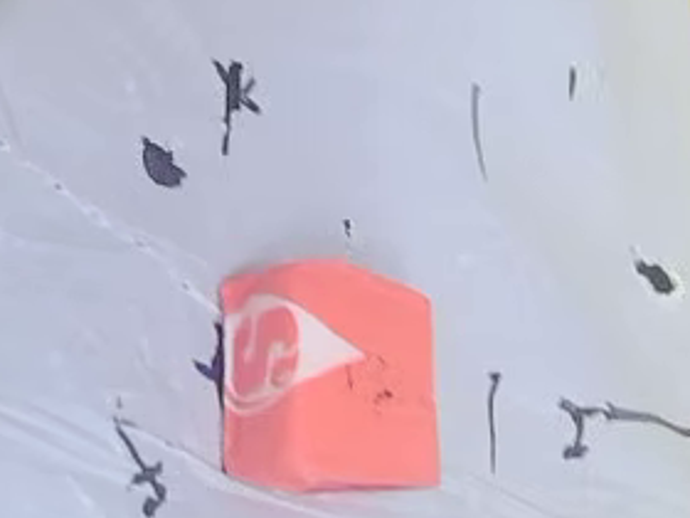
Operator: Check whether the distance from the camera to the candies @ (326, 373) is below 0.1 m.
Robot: no
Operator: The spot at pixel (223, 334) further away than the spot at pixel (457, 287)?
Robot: no
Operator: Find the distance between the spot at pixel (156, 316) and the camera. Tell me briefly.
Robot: It's about 0.280 m away.
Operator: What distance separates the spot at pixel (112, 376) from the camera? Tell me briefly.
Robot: Roughly 0.265 m from the viewpoint.
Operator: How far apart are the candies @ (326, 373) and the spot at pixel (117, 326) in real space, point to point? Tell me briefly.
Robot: Roughly 0.095 m in a straight line.
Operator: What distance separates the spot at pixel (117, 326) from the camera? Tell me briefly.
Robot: I'd estimate 0.268 m.
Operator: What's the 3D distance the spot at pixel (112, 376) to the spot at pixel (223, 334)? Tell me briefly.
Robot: Around 0.059 m, point to point.
